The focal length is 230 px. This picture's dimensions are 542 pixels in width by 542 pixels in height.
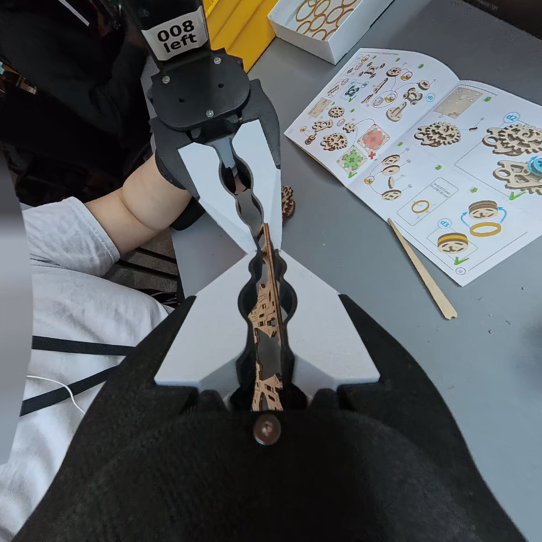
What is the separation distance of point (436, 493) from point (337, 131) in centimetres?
31.5

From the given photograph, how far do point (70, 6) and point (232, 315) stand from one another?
1.20m

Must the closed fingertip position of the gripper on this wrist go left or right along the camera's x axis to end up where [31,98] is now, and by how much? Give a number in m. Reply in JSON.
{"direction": "left", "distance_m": 1.033}

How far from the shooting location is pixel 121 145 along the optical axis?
3.516 feet

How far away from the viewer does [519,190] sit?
0.18m

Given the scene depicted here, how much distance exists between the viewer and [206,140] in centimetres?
18.1

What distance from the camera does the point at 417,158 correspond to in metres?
0.23

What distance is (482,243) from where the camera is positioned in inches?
7.28

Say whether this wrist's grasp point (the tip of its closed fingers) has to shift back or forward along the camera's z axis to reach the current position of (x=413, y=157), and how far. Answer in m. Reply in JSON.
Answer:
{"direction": "forward", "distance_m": 0.075}

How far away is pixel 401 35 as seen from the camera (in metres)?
0.28

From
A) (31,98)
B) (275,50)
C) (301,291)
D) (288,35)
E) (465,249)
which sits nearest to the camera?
(301,291)

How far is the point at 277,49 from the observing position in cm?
40.5

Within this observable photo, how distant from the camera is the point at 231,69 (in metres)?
0.17

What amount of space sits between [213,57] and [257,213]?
182 millimetres

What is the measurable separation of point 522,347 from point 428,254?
89 millimetres

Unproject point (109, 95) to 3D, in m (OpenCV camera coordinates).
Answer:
(-0.556, -0.604, 0.783)

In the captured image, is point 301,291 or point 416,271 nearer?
point 301,291

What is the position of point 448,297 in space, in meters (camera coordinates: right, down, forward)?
(0.147, 0.022, 0.189)

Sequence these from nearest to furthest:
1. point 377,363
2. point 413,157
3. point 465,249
point 377,363 → point 465,249 → point 413,157

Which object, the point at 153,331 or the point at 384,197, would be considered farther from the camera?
the point at 384,197

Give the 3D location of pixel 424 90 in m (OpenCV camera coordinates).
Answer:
(0.157, -0.184, 0.233)

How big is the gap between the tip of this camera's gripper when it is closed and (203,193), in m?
0.06

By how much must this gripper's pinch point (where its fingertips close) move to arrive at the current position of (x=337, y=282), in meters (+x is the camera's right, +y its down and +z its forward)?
(0.072, 0.025, 0.090)

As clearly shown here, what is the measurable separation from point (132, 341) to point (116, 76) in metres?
0.92

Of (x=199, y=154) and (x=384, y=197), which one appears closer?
(x=199, y=154)

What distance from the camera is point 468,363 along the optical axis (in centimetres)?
17.3

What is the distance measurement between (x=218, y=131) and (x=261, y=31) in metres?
0.39
